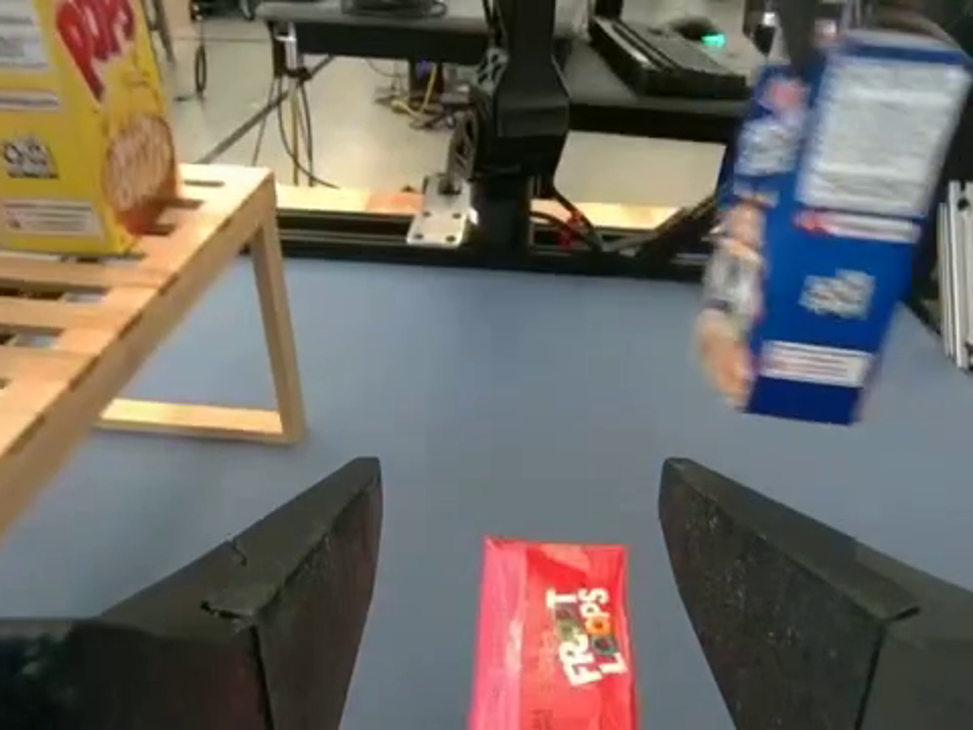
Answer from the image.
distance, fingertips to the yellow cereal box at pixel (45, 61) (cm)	20.3
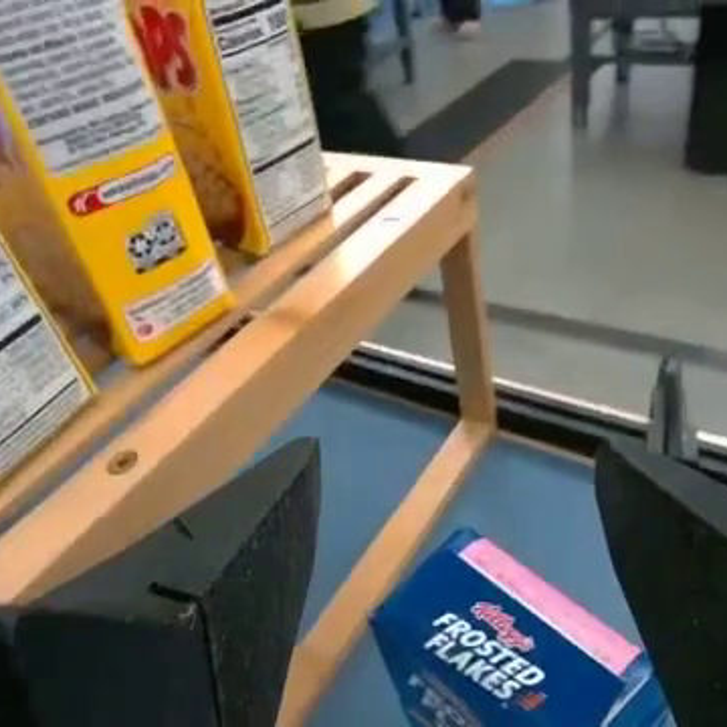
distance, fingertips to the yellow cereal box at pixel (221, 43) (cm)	16.0
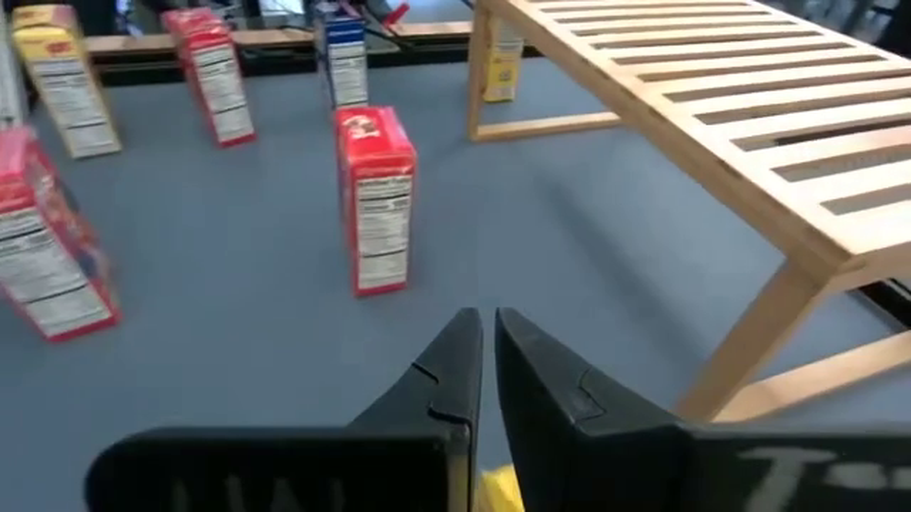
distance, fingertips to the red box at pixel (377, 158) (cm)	19.7
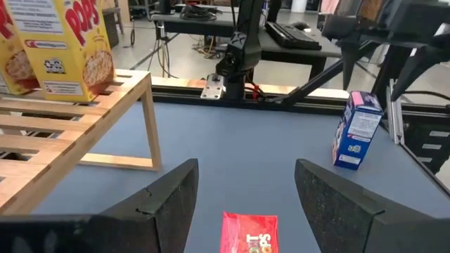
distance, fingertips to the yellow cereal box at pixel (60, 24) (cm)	19.5
